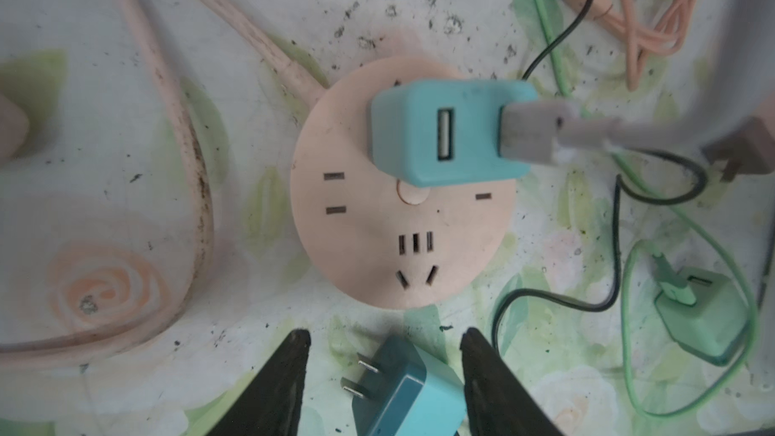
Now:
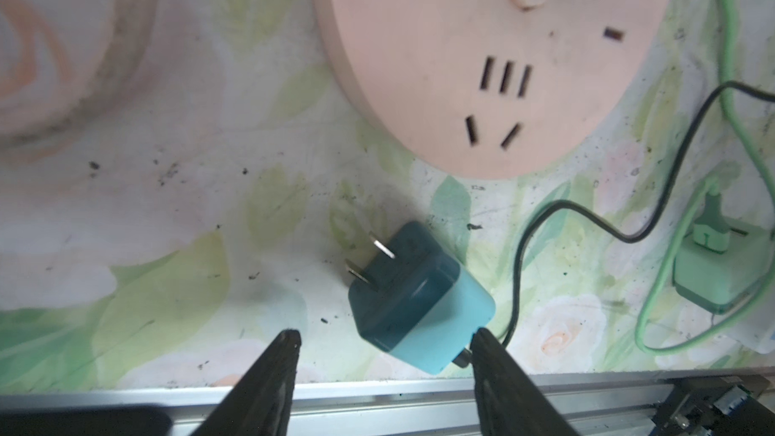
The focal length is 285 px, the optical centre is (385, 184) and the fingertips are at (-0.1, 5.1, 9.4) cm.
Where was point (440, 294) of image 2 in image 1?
[414, 396]
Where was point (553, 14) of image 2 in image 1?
[435, 201]
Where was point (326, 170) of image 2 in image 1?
[321, 312]
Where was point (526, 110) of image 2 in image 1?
[437, 257]
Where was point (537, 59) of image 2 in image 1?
[433, 227]
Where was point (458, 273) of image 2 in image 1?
[425, 376]
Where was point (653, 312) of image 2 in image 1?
[666, 372]
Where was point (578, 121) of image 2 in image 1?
[478, 251]
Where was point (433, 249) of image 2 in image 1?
[403, 360]
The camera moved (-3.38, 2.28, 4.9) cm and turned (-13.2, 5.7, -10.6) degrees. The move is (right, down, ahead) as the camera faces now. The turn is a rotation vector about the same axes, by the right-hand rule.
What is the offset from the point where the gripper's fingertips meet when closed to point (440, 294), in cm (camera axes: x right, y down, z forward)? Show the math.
Match in image 1: (414, 396)
Lens distortion: small
With the camera's turn undone = (414, 396) rotated by (13.2, -5.7, 10.6) degrees = (355, 307)
Shift in x = 355 - 440 = -85 px
Pixels from centre = 355 - 385 = -30 px
Depth = (focal length * move right - pixels from centre * move ahead) / shift = (285 * (-3.38) - (-30) * 4.9) / (-85) = (-963.3 - (-147)) / (-85) = -816.3 / (-85) = 9.6 cm
Right of the camera: about 1.9 cm
Down from the camera: about 3.5 cm
Offset = (right, down, depth) - fingertips = (1.9, 3.5, 9.6) - (-0.1, 5.1, 9.4) = (2.0, -1.6, 0.2) cm
If I closed now, would that point be between the fingertips? maybe
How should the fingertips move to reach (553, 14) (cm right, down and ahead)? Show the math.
Match in image 1: (435, 201)
Lens distortion: small
With the camera's turn undone = (435, 201) rotated by (13.2, -5.7, 10.6) degrees = (409, 142)
Shift in x = 409 - 553 = -144 px
Pixels from centre = 409 - 385 = 24 px
Depth = (focal length * move right - pixels from centre * move ahead) / shift = (285 * (-3.38) - 24 * 4.9) / (-144) = (-963.3 - 117.6) / (-144) = -1080.9 / (-144) = 7.5 cm
Right of the camera: about 4.4 cm
Down from the camera: about -4.2 cm
Offset = (right, down, depth) - fingertips = (4.4, -4.2, 7.5) - (-0.1, 5.1, 9.4) = (4.5, -9.3, -1.9) cm
If I closed now, would that point be between the fingertips? no
